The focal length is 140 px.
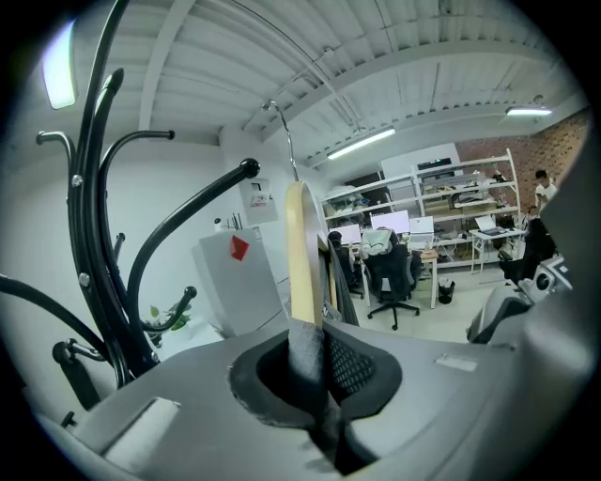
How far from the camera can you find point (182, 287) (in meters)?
1.037

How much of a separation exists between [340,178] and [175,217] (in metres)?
4.051

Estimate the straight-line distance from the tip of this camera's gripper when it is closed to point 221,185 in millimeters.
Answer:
133

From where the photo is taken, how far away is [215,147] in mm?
1373

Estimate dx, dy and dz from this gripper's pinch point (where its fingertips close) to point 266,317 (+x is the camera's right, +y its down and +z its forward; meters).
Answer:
(-0.326, 0.594, 1.026)

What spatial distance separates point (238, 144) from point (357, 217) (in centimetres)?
280.3

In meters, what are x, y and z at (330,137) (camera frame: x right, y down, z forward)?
(0.484, -1.864, 2.146)

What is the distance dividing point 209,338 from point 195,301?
0.812m

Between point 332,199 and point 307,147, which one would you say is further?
point 332,199

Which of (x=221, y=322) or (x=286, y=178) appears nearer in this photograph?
(x=221, y=322)

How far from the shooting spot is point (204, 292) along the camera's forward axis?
3.886ft

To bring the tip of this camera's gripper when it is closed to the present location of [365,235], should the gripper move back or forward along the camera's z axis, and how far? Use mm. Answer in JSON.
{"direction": "forward", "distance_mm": 1198}

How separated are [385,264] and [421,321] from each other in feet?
2.930

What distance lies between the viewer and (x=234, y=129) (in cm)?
135.3

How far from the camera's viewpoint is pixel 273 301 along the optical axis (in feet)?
4.010

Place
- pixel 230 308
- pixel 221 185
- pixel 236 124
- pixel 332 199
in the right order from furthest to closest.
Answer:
pixel 332 199 > pixel 236 124 > pixel 230 308 > pixel 221 185

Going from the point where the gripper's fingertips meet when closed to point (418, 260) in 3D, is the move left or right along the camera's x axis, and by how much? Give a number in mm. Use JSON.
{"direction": "right", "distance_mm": 1235}

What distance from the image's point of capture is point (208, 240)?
0.855m

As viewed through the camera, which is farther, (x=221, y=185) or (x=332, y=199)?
(x=332, y=199)

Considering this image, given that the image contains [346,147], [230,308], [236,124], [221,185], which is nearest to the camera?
[221,185]

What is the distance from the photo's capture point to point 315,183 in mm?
2963

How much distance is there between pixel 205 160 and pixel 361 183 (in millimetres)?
3967

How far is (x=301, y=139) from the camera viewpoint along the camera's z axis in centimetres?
205.7

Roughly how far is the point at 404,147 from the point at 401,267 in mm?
2504

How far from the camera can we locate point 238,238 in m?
1.015

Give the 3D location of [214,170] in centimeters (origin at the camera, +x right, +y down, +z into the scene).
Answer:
(-101.3, -83.6, 137.6)

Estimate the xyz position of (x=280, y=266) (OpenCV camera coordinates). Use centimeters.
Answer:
(-28.5, 29.9, 178.2)
